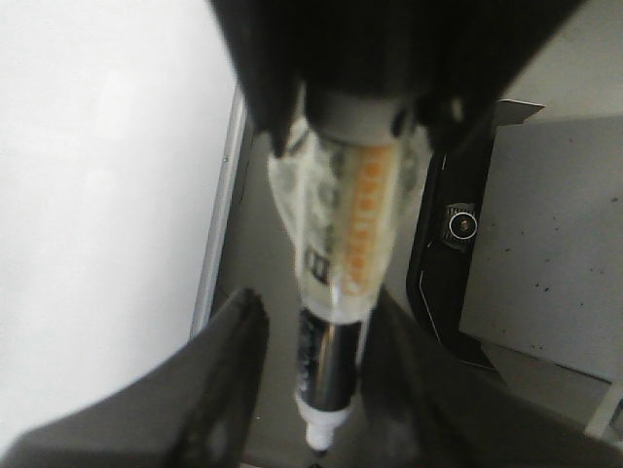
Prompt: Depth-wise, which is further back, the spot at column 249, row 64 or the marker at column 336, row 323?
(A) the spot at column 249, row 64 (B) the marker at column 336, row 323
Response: (B)

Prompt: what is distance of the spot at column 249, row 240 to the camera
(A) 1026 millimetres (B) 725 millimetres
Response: (A)

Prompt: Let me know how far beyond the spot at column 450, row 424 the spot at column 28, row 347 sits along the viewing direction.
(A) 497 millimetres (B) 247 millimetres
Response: (B)

